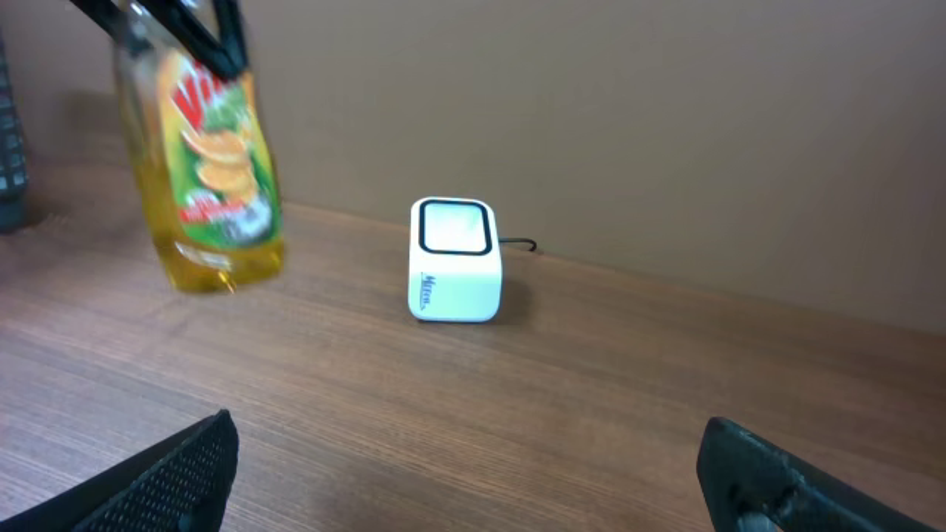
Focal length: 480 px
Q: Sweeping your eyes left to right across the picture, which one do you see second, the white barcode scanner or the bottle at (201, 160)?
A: the white barcode scanner
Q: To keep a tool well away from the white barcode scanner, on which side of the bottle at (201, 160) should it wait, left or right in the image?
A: left
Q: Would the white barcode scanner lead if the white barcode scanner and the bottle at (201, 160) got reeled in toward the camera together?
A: no
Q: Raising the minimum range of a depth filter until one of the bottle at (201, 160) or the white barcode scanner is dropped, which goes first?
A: the bottle
